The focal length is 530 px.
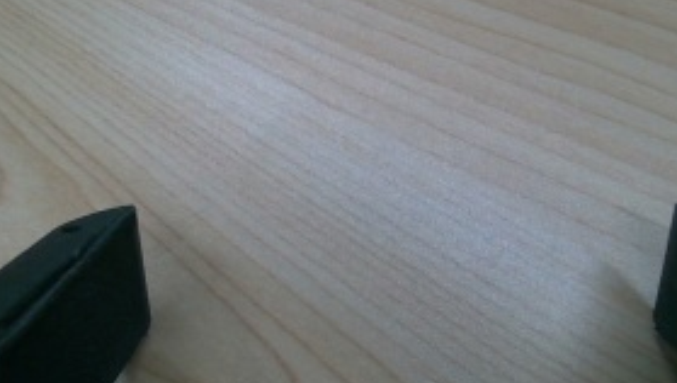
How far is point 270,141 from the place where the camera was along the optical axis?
0.386 feet

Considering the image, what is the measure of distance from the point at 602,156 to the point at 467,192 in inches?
1.26

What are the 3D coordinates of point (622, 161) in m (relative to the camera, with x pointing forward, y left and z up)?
(0.114, -0.062, 0.007)

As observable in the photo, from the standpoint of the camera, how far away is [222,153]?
0.383 ft

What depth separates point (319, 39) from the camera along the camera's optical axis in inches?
5.12

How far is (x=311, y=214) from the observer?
110 mm

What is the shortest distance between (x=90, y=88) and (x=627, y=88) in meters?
0.126

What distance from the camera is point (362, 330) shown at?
3.92 inches

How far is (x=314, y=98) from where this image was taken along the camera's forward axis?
0.123 meters

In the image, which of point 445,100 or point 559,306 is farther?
point 445,100

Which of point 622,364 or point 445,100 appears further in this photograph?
point 445,100

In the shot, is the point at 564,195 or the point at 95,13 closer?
the point at 564,195

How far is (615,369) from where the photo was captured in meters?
0.095

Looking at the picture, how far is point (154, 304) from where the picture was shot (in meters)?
0.102

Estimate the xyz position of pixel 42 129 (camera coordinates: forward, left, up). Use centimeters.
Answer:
(12.0, 6.7, 1.4)

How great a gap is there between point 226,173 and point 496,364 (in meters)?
0.066

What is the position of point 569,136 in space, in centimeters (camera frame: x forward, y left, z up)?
(11.7, -5.2, 1.2)

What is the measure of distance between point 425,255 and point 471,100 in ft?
0.131

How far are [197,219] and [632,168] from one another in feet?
0.307

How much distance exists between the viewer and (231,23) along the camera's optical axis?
13.3 centimetres

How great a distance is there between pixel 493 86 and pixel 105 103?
0.091 meters
